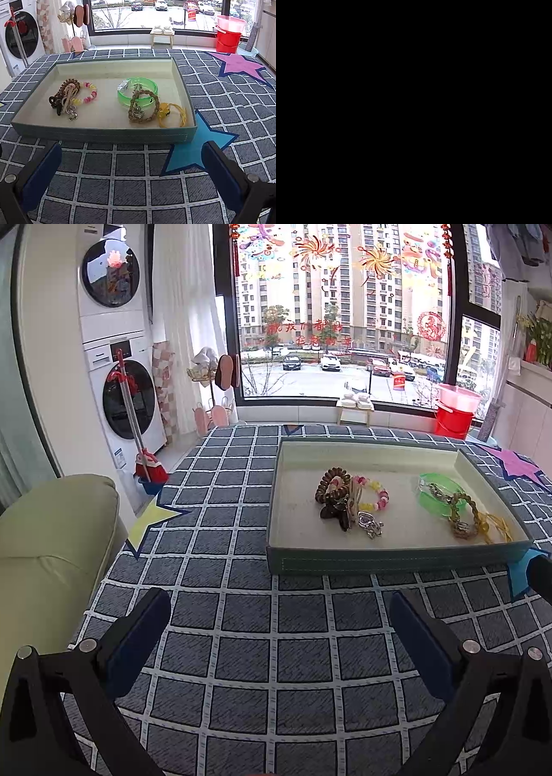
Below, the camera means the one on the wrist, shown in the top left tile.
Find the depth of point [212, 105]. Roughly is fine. about 11in
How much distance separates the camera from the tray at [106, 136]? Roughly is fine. about 9in
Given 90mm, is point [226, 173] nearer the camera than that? yes
